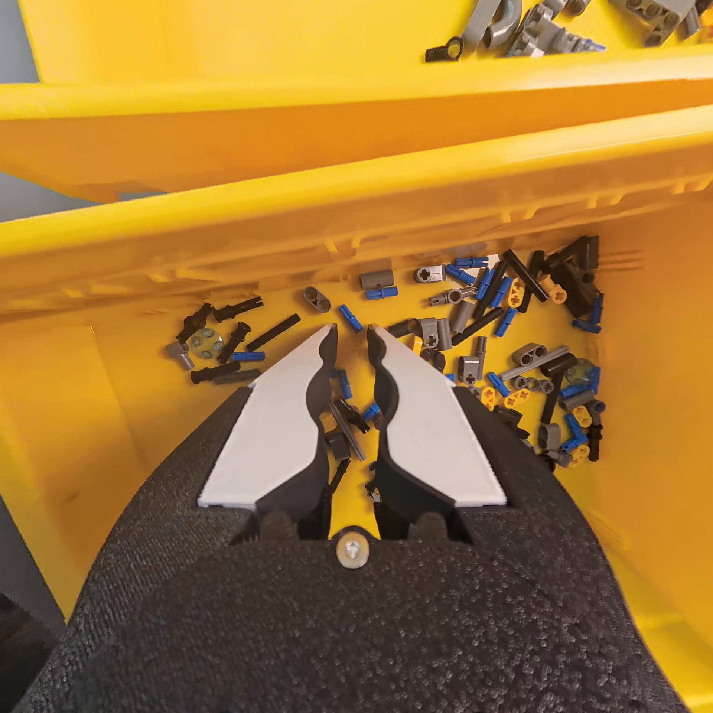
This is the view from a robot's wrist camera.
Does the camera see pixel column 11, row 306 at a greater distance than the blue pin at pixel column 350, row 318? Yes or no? No.
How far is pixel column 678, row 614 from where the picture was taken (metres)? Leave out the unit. 0.15
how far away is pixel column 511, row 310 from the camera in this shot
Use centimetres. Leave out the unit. 15
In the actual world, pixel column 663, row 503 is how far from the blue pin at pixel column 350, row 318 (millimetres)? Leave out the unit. 177
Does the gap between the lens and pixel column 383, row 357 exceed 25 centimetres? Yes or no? No.
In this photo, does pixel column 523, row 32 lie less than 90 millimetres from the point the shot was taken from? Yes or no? No.
